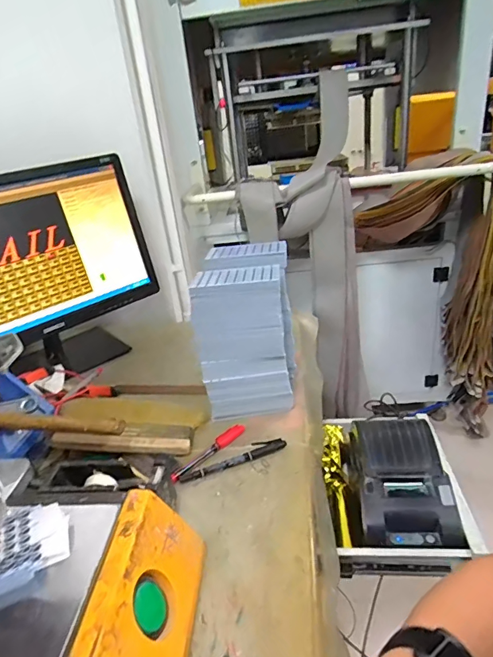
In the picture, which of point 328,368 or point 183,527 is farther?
point 328,368

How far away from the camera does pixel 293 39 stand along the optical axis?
4.664ft

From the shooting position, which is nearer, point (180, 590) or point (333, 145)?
point (180, 590)

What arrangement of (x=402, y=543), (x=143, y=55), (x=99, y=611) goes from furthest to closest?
(x=143, y=55) > (x=402, y=543) > (x=99, y=611)

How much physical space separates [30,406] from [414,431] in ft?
1.92

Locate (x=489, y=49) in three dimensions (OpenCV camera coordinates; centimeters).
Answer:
(65.0, -74.8, 115.7)

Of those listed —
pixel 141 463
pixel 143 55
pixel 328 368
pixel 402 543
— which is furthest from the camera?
pixel 328 368

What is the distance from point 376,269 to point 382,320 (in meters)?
0.21

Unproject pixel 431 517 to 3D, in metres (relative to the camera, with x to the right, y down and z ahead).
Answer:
(0.266, 0.271, 0.620)

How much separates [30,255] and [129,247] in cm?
18.0

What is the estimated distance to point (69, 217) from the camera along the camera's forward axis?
0.77 metres

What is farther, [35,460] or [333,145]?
[333,145]

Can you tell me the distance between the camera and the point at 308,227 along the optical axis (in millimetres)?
1109

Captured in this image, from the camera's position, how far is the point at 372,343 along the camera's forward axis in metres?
1.63

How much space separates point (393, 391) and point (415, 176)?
2.888ft

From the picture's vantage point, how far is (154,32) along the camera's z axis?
96.2 cm

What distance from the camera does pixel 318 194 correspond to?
105.7 centimetres

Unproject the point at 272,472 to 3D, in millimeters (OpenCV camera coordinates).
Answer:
(32, 176, 529)

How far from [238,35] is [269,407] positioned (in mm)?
1311

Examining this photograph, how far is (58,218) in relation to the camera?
2.491 ft

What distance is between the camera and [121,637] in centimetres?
30.8

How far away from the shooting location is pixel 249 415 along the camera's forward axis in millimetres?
619

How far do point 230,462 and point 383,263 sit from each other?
106.6 centimetres
